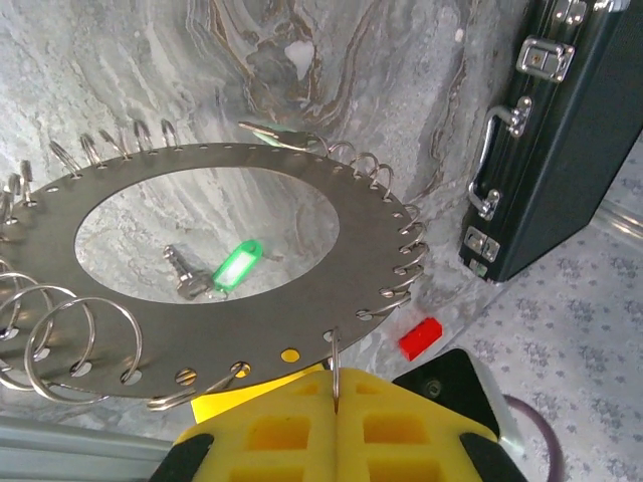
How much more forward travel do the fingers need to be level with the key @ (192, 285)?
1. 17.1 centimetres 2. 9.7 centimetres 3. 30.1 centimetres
1.
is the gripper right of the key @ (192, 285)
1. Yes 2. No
1.
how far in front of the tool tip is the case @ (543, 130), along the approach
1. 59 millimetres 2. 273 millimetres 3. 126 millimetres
2.
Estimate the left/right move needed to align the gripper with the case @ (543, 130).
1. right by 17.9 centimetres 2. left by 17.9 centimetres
1.
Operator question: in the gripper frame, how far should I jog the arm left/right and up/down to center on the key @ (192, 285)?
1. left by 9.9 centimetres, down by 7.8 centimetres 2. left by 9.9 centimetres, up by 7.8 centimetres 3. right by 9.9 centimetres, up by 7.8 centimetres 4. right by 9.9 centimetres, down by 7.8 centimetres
1.
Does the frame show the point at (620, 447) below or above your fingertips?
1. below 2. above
1.
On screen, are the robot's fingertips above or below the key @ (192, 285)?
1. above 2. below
2.
